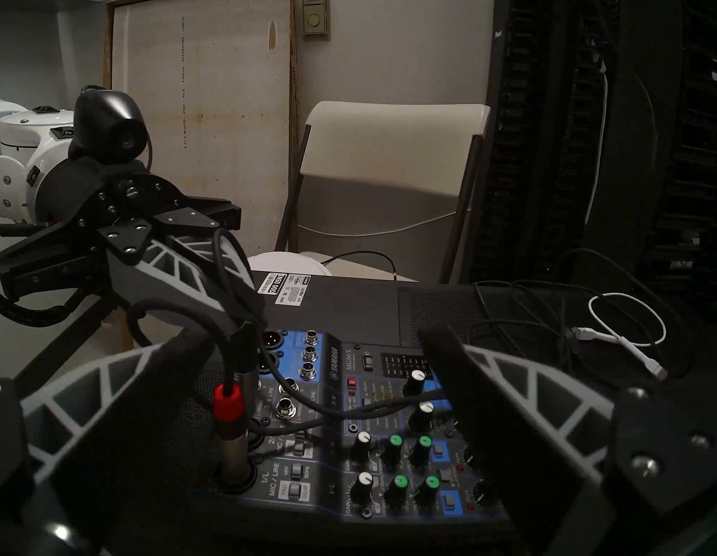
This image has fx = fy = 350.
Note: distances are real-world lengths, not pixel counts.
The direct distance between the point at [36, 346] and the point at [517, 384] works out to 146 cm.
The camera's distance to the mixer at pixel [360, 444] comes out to 20 cm.
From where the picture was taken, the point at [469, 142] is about 74 cm away.
